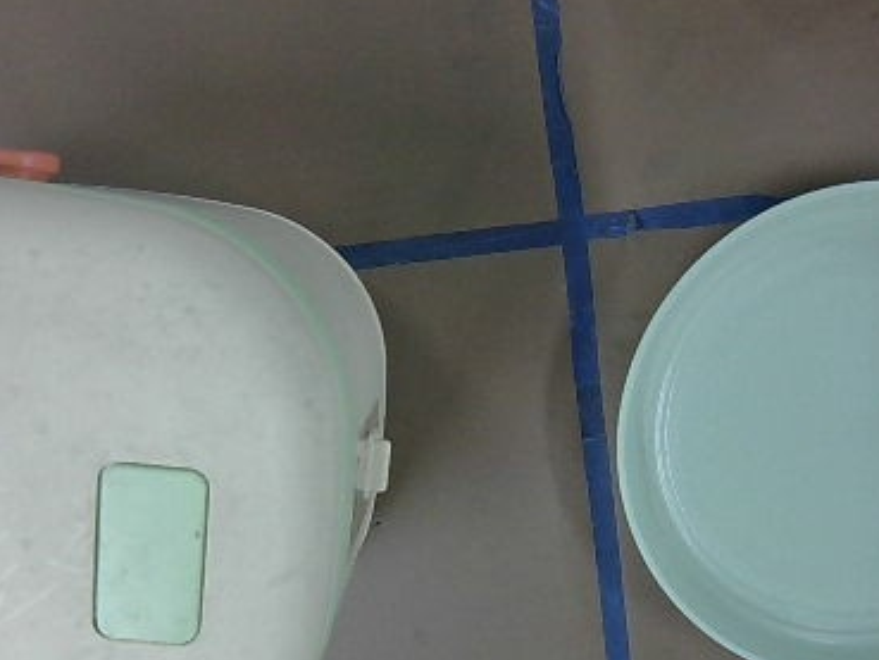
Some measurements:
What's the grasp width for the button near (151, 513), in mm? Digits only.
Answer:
25
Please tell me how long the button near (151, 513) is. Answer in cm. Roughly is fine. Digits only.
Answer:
4
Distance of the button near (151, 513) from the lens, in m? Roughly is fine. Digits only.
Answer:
0.27
